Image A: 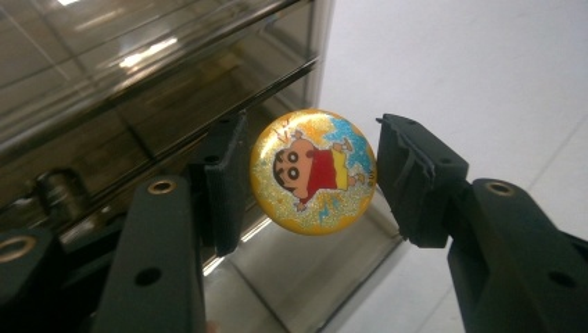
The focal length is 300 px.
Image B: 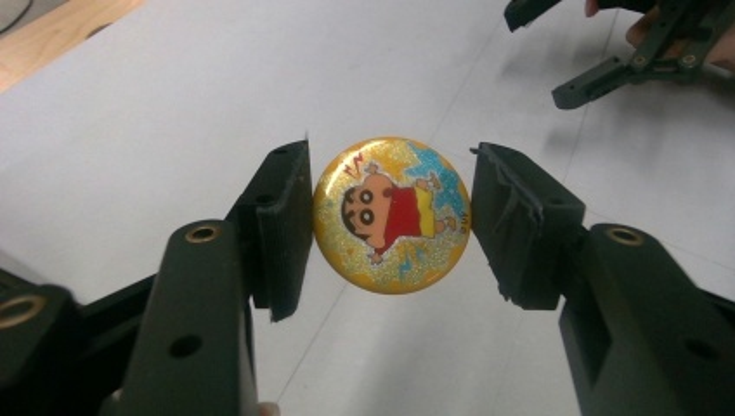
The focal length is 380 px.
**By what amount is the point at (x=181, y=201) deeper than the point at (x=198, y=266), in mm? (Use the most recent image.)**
168

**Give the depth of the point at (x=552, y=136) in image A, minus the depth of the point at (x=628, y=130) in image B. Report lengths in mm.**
-80

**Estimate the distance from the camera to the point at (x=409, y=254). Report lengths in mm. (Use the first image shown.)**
157

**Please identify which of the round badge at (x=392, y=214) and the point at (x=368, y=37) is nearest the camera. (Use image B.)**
round badge at (x=392, y=214)

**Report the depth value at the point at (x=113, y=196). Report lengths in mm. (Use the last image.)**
231

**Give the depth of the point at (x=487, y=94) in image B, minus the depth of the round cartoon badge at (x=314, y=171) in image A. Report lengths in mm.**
200

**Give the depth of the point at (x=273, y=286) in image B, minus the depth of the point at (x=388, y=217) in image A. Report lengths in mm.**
-89

